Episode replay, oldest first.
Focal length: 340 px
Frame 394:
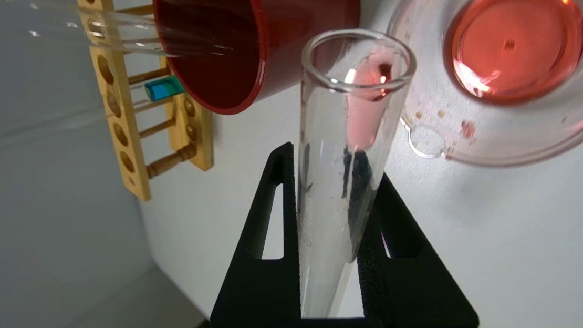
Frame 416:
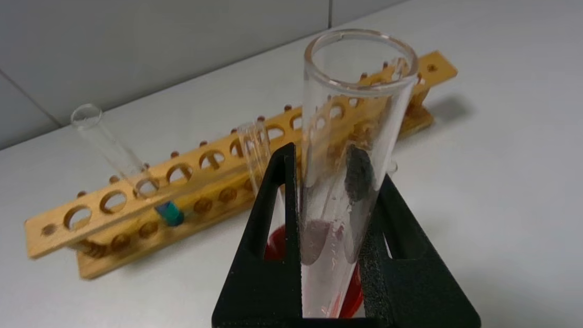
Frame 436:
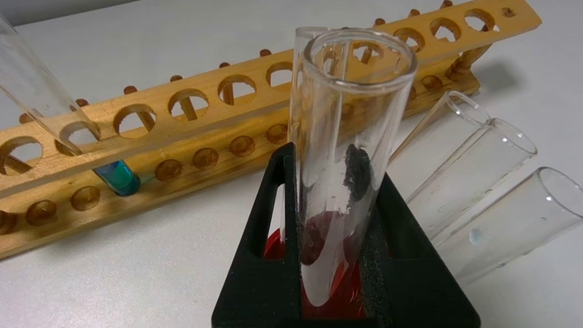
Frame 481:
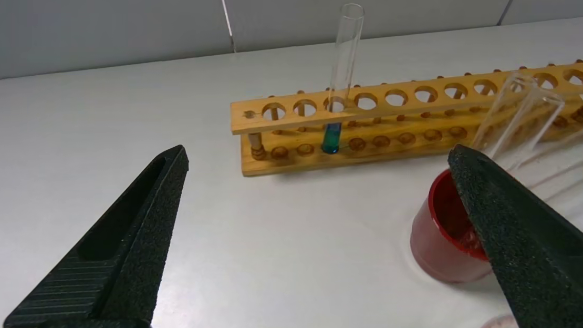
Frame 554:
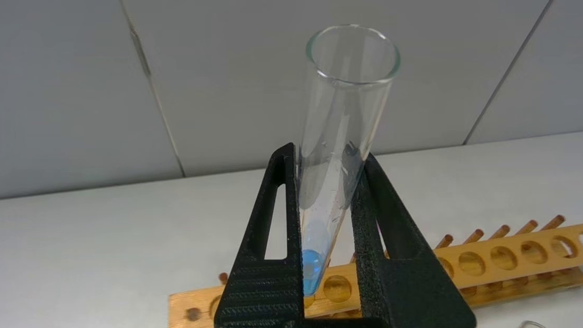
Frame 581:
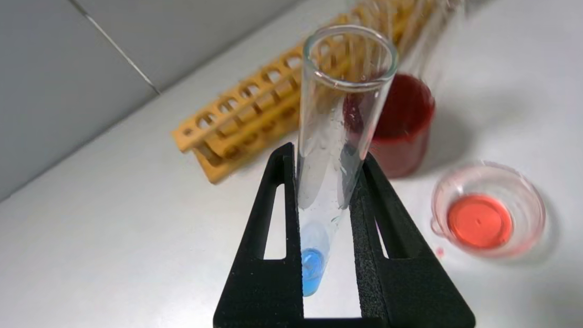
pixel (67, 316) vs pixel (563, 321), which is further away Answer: pixel (67, 316)
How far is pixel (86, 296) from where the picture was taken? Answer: 42.1 cm
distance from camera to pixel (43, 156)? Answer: 54.2 cm
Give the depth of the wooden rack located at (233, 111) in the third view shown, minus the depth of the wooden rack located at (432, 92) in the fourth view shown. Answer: -14.3 cm
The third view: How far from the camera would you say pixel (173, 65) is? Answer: 31.1 cm
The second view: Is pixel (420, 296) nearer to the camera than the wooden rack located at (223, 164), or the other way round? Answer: pixel (420, 296)
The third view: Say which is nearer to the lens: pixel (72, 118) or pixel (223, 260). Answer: pixel (72, 118)
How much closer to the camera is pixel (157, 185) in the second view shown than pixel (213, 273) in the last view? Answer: 9.8 cm
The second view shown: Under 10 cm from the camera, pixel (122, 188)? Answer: nope
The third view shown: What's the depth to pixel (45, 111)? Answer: 14.2 cm
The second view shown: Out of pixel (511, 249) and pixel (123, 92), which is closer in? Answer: pixel (511, 249)
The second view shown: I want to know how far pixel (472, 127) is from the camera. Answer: 40.2 cm
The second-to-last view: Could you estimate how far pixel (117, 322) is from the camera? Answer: 33.4 cm
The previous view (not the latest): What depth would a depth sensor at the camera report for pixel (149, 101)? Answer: 35.5 cm
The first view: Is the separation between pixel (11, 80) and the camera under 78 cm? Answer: yep
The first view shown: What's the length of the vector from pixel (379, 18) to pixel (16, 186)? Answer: 50.5 cm
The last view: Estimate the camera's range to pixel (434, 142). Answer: 38.5 cm
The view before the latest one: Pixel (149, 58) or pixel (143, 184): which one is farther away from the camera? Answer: pixel (143, 184)
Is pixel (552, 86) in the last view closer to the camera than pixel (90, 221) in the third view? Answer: nope
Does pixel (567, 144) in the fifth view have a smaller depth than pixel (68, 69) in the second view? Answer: nope
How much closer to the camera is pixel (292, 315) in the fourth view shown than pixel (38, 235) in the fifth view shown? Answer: 8.5 cm
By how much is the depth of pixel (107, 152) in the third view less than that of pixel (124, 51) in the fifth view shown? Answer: 13.0 cm
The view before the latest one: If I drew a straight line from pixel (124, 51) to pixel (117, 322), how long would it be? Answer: 26.2 cm
